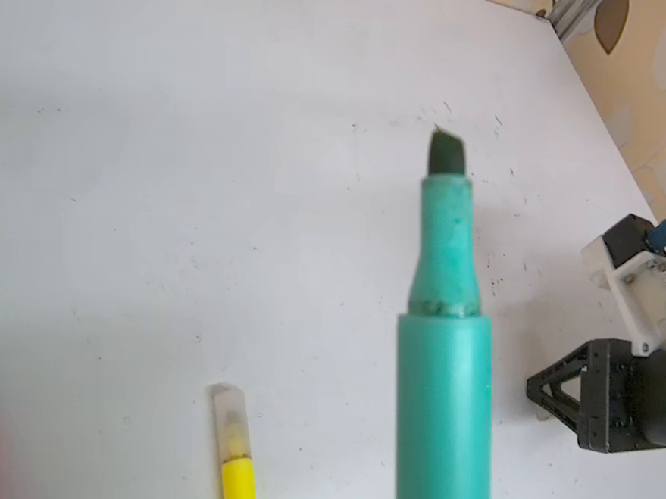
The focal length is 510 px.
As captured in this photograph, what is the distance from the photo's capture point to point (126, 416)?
0.28 meters

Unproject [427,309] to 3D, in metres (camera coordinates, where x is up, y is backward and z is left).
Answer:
(-0.008, -0.074, -0.014)

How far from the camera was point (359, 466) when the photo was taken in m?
0.30

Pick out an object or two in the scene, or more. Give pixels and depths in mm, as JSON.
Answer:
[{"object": "table", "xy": [112, 88], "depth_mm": 377}]

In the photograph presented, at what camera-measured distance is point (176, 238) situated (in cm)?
33.7

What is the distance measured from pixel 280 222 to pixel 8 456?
0.19 metres

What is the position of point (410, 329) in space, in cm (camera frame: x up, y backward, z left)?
(-1.1, -7.4, -1.2)

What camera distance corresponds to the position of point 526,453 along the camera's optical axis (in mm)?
345

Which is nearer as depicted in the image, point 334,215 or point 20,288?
point 20,288

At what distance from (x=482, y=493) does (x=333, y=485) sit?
24.1cm

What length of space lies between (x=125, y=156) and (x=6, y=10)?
0.11m

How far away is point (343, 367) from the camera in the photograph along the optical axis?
33.1cm

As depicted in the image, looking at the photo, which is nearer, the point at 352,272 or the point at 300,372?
the point at 300,372

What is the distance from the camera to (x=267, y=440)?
0.956ft

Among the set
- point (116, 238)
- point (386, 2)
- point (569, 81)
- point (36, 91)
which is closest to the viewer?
point (116, 238)

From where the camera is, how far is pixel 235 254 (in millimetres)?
345

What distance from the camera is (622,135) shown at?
708 mm
